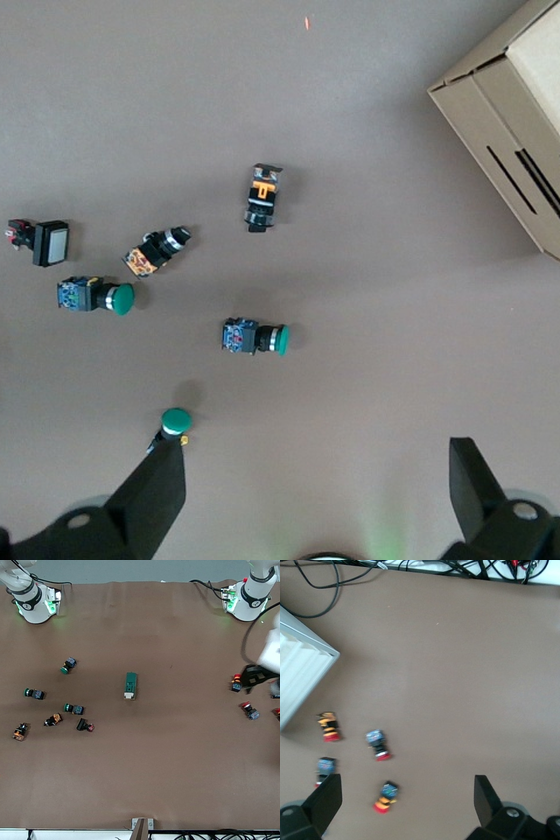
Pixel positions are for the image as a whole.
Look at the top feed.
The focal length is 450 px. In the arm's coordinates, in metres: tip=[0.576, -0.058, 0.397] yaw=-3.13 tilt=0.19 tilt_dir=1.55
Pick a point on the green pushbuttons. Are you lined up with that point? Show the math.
Green pushbuttons: pixel (255, 339)
Going straight down, the gripper lands at: (336, 232)
Error right in the image ≈ -0.102 m
Error up in the image ≈ -0.129 m
Image right, in the arm's axes = (cos(yaw), sin(yaw)) = (cos(-3.13), sin(-3.13)) = (-1.000, -0.012)
Image up, in the arm's axes = (-sin(yaw), cos(yaw)) = (0.012, -1.000)
Move = error right * image right + error up * image up = -0.102 * (-1.000, -0.012) + (-0.129) * (0.012, -1.000) = (0.100, 0.130) m
Target = tip + move = (0.576, -0.058) + (0.100, 0.130) = (0.676, 0.072) m
Length of the move = sqrt(0.100^2 + 0.130^2) = 0.164 m
Lined up (within 0.02 m)? 0.164 >= 0.02, so no
